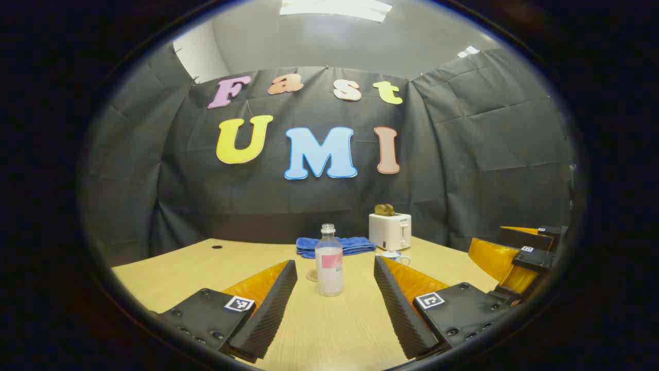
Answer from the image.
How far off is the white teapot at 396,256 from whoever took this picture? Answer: Approx. 42.5 cm.
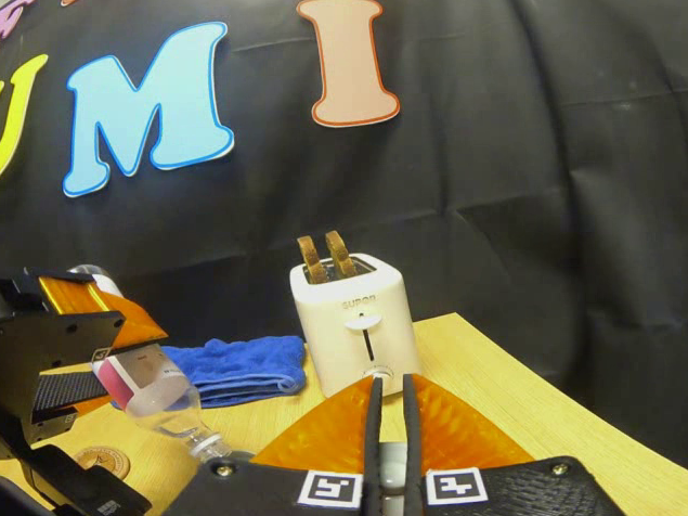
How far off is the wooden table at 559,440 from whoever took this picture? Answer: Approx. 21.7 cm.
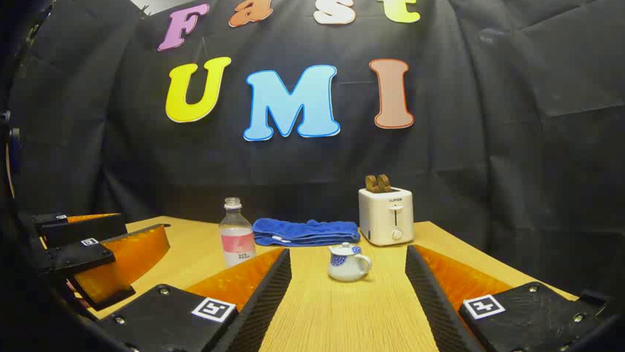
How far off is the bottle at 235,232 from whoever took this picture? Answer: Approx. 36.6 cm.
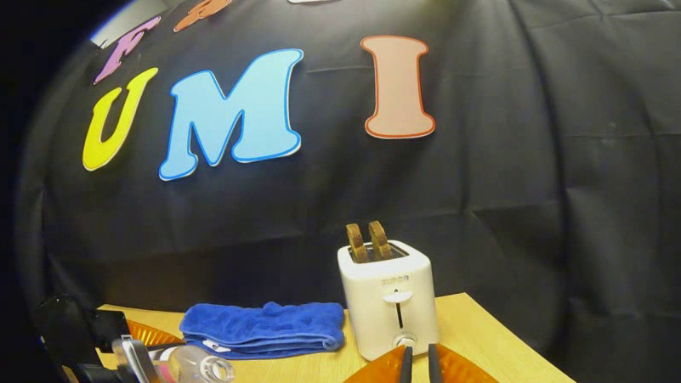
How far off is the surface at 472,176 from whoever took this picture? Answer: Approx. 55.0 cm.
